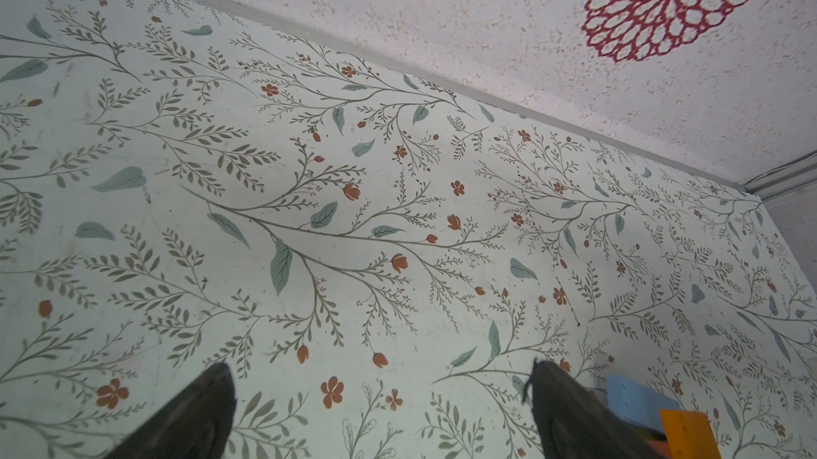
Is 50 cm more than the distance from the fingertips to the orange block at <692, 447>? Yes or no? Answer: yes
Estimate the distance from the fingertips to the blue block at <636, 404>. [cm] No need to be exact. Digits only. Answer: 28
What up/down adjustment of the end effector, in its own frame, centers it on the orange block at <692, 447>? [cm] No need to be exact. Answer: down by 16
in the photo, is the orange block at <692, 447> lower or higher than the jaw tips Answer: lower
